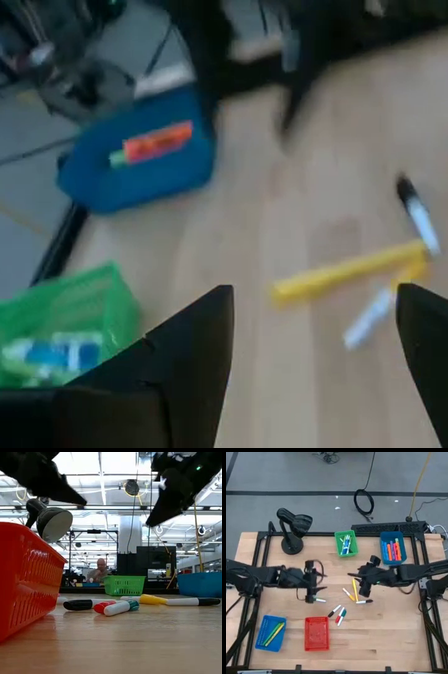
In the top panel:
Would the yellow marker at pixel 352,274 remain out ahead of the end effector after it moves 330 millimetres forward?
No.
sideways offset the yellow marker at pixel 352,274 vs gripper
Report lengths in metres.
Right: 0.053 metres.
